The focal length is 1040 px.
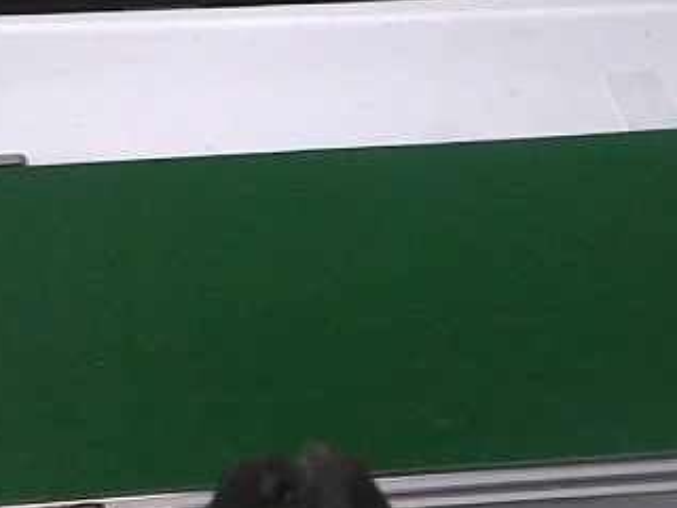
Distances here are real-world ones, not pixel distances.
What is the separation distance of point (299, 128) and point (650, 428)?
10.26 inches

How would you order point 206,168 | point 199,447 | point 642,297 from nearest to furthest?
1. point 199,447
2. point 642,297
3. point 206,168

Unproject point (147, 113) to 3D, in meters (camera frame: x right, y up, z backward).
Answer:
(-0.100, 0.074, -0.543)

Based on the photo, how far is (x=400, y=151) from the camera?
434 millimetres

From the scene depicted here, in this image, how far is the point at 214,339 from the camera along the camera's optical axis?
363 mm

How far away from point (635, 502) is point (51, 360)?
22.7 cm

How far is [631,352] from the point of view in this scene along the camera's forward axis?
1.207 feet

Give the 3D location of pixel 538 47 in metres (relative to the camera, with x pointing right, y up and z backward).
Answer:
(0.110, 0.114, -0.588)

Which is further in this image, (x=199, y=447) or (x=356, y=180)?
(x=356, y=180)

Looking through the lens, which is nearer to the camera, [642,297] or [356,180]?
[642,297]

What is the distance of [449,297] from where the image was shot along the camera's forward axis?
382mm

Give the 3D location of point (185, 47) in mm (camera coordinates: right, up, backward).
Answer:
(-86, 115, -581)

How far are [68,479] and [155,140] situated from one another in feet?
0.798

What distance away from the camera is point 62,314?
0.368 meters

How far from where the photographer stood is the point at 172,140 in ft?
1.738

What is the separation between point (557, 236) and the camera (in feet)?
1.331

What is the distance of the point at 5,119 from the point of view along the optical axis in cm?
53.4

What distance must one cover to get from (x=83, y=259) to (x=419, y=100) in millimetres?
235

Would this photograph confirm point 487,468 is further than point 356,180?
No

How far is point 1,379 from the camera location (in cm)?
34.7

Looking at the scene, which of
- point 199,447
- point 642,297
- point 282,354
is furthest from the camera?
point 642,297

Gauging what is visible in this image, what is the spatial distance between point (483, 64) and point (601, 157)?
0.156 metres

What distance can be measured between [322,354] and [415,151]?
113mm
